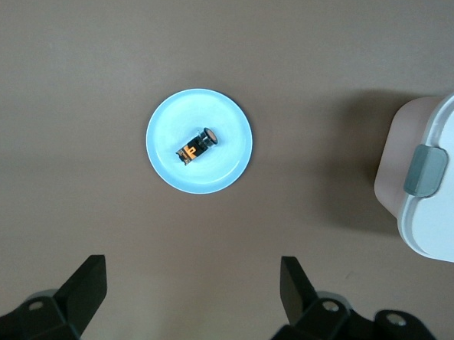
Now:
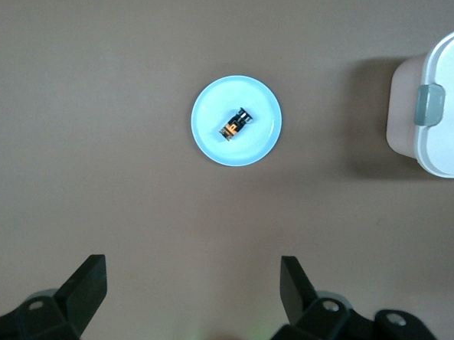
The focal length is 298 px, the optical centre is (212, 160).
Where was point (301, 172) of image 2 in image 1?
[268, 209]
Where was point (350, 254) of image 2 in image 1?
hidden
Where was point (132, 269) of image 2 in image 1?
hidden
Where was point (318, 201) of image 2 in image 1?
[283, 243]
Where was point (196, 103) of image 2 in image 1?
[154, 115]
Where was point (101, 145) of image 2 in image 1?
[44, 145]
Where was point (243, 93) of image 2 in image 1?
[212, 109]
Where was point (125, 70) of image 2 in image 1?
[77, 64]
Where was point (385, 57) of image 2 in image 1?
[390, 89]
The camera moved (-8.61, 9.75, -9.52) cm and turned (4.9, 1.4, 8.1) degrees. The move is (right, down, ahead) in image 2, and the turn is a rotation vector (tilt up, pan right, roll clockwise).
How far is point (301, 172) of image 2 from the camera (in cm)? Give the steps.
Match in image 1: (268, 209)
Lens distortion: small
Without the rotation = (268, 209) rotated by (-4.9, -1.4, -8.1) degrees = (270, 227)
Shift in y = 227 - 172 = 55 px
Pixels from centre = 227 - 160 = 67 px
Depth = (focal length * move down - pixels from centre * move ahead) / shift = (298 * 9.75 - 67 * (-9.52)) / 55 = (2905.5 - (-637.84)) / 55 = 3543.34 / 55 = 64.4 cm
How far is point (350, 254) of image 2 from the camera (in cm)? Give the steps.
Match in image 1: hidden, so can't triangulate
Depth ≈ 67.7 cm
